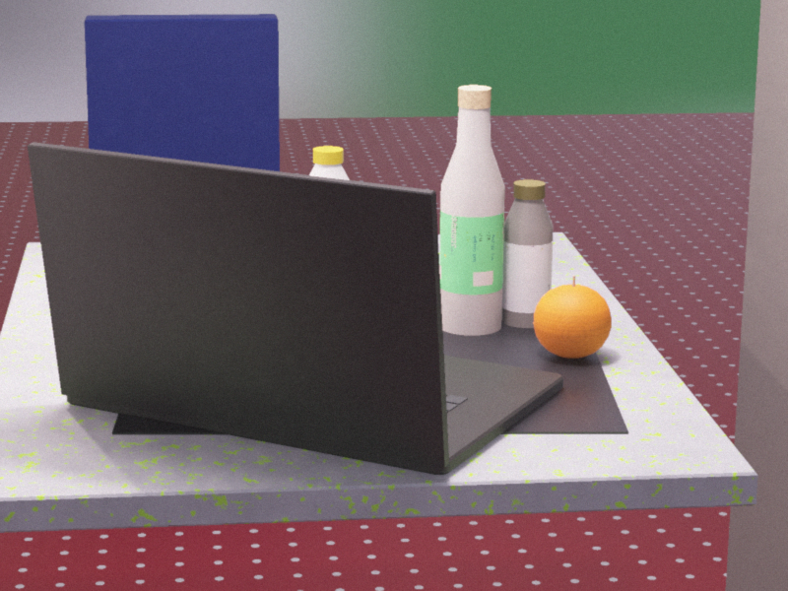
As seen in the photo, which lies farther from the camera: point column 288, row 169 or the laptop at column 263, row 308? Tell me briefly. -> Point column 288, row 169 lies farther out.
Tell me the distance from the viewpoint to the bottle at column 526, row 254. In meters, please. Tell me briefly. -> Looks like 1.81 m.
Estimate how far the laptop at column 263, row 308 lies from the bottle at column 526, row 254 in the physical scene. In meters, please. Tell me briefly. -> That's roughly 0.41 m.
